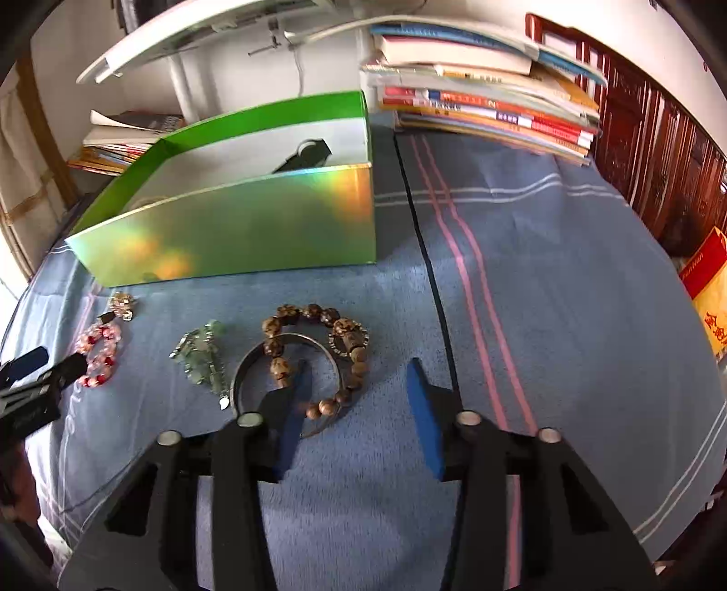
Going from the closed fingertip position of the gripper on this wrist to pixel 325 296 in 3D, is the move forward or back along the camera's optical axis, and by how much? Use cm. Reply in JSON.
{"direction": "forward", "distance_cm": 4.4}

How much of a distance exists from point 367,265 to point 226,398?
0.399 ft

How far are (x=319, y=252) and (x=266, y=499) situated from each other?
14.5 cm

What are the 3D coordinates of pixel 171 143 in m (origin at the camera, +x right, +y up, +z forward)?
(-0.250, 0.202, 0.268)

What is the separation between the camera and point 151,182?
259mm

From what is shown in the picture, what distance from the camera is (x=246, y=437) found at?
65 mm

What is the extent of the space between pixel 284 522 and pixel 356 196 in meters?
0.167

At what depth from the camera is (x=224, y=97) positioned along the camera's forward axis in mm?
425

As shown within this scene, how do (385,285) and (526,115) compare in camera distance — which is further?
(526,115)

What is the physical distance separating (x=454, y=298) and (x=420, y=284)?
0.023m

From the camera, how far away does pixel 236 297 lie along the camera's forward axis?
179mm

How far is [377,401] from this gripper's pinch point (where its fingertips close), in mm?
18

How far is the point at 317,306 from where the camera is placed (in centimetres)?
15.9

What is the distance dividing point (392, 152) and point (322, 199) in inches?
7.35

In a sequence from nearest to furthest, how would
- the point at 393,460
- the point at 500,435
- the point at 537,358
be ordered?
the point at 500,435
the point at 393,460
the point at 537,358

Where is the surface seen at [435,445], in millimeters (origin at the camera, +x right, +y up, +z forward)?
(20, -40, 66)

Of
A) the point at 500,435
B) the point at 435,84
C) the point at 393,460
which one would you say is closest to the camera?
the point at 500,435

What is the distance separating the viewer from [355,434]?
122 mm

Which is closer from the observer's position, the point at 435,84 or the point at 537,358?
the point at 537,358

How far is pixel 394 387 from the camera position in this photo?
13.5 centimetres

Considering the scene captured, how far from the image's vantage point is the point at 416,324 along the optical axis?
0.511 ft

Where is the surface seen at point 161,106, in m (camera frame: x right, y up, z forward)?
(-0.444, 0.425, 0.398)

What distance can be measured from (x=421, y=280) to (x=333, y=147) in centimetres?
22.1

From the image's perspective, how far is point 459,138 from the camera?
0.933 ft

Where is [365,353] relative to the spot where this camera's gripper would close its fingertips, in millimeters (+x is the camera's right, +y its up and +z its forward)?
(2, 7, 10)

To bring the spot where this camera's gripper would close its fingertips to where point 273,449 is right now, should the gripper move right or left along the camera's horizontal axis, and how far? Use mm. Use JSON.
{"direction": "left", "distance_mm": 24}

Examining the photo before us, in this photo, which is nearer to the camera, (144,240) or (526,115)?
(144,240)
